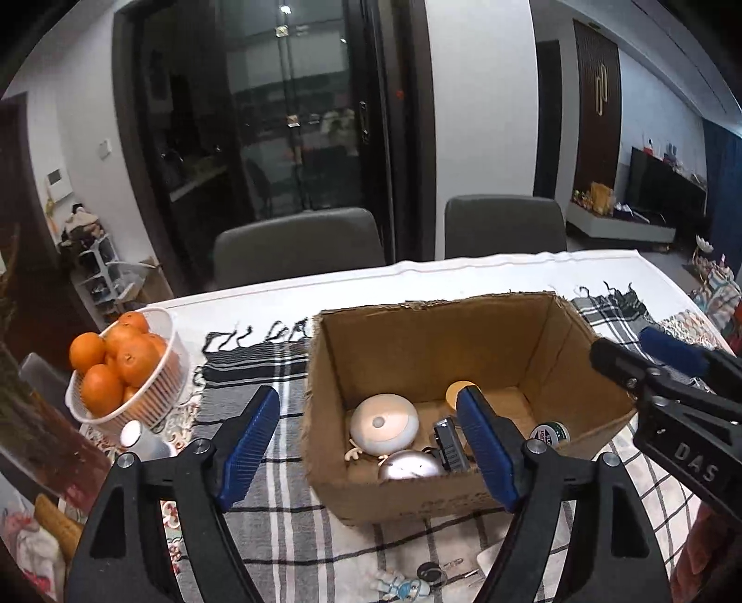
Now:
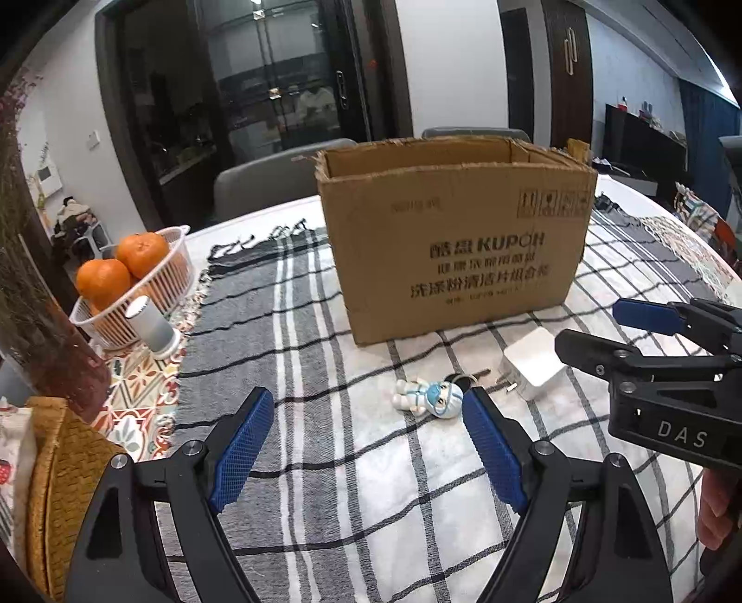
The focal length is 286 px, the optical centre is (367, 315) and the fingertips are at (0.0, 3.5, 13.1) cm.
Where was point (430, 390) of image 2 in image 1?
[401, 587]
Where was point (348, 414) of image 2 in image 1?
[332, 584]
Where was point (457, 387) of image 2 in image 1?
[426, 585]
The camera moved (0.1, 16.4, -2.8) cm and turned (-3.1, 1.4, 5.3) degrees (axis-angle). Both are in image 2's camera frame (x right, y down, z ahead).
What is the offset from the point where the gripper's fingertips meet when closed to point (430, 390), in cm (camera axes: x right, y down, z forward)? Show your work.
Match in image 1: (401, 587)
Lens distortion: too large to triangulate
Estimated depth ≈ 19.6 cm
Right of the camera ≈ 4.5 cm
Down from the camera ≈ 5.3 cm
Offset = (right, down, depth) − fingertips = (4.5, 5.3, 19.6) − (0.0, 3.5, 13.1) = (4.5, 1.8, 6.5) cm
Would the fingertips close on that exact spot? no
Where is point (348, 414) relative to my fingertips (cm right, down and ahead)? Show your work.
Match in image 1: (332, 584)
Lens distortion: too large to triangulate
Estimated depth ≈ 21.5 cm
Right of the camera ≈ -1.5 cm
Down from the camera ≈ 7.8 cm
Offset = (right, down, depth) − fingertips = (-1.5, 7.8, 21.5) − (0.0, 3.5, 13.1) = (-1.5, 4.3, 8.4) cm
Would the fingertips close on that exact spot? no
